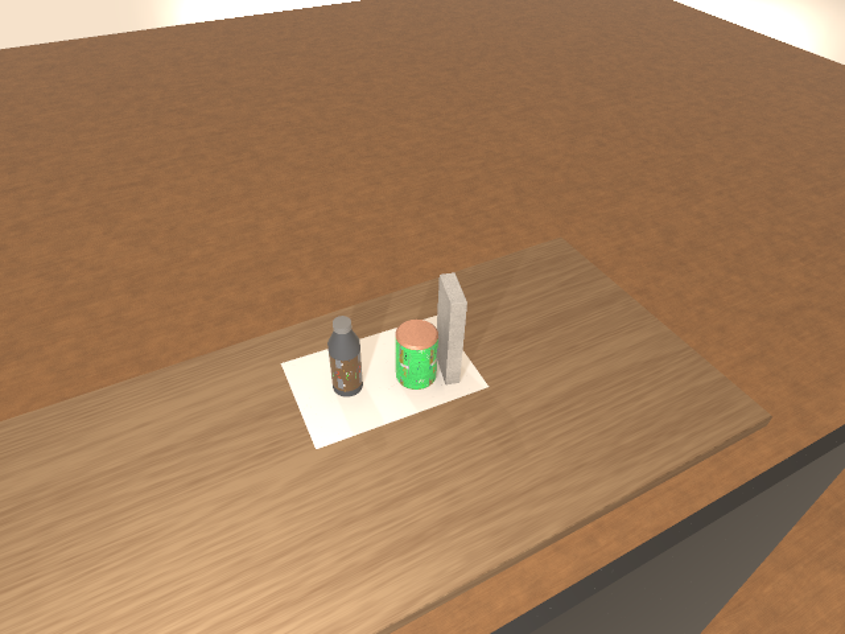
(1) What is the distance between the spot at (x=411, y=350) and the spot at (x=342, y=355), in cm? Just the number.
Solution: 11.4
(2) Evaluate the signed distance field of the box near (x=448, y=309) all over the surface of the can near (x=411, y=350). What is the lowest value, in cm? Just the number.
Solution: 1.0
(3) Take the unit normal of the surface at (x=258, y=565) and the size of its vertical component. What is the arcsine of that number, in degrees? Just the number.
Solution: 90
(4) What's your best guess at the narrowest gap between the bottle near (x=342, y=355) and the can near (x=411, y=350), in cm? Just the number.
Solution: 6.1
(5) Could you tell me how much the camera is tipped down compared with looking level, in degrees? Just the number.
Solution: 43
